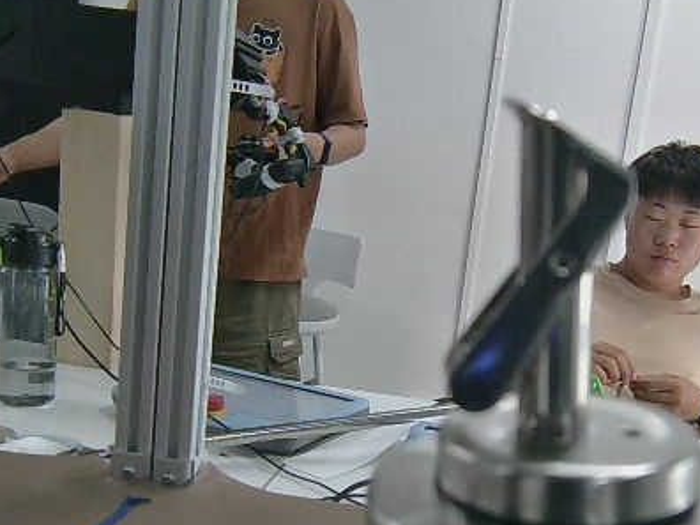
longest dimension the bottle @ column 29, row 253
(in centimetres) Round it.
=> Roughly 24 centimetres.
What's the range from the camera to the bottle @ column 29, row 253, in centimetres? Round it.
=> Roughly 105 centimetres.
